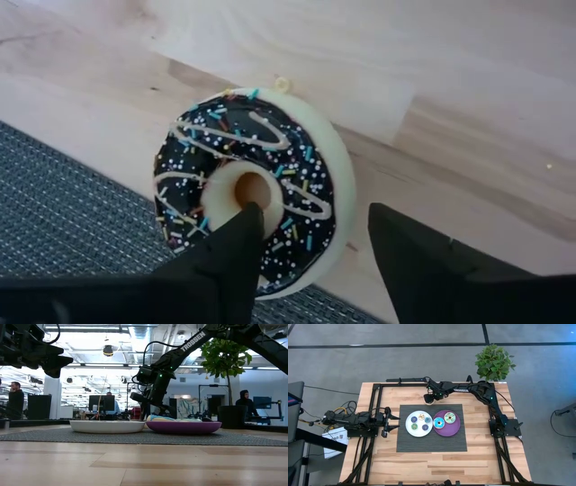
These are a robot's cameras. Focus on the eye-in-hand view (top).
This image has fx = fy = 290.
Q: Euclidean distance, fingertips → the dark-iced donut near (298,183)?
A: The gap is 1.5 cm.
